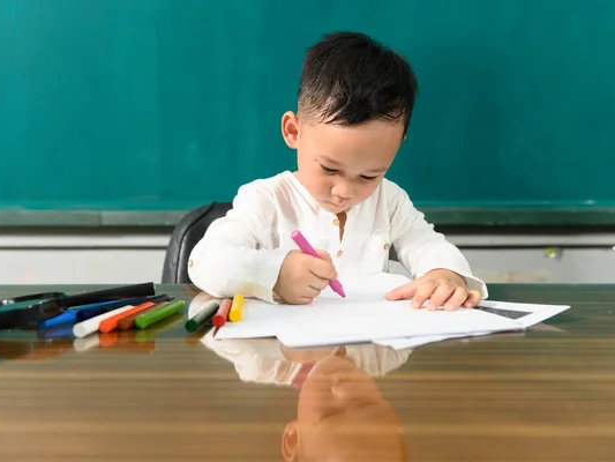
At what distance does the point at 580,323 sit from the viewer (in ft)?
2.43

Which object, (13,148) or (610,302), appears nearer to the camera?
(610,302)

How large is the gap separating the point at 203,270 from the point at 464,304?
355mm

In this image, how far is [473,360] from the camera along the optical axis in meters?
0.57

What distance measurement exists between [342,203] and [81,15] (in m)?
0.93

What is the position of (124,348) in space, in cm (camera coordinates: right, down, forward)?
(-17, 11, 63)

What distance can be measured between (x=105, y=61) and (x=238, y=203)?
26.8 inches

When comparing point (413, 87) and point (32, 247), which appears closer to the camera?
point (413, 87)

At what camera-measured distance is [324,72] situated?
1037 mm

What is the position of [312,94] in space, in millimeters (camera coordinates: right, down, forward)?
(7, -212, 1043)

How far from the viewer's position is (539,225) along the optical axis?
1.60 m

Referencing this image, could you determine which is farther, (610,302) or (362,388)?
(610,302)

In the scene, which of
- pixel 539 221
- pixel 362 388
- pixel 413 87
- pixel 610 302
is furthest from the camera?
pixel 539 221

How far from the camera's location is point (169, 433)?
400 mm

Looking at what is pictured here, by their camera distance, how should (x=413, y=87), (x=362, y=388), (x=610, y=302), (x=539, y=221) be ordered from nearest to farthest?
(x=362, y=388) < (x=610, y=302) < (x=413, y=87) < (x=539, y=221)

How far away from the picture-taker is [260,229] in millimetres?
1145

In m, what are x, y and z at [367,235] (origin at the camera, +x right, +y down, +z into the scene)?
(0.11, 0.01, 1.21)

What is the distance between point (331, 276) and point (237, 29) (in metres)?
0.96

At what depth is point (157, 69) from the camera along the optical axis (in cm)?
163

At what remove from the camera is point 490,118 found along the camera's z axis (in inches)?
64.2

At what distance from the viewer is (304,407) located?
448 millimetres

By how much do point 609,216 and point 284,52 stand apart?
0.87m

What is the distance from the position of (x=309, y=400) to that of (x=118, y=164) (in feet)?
4.26
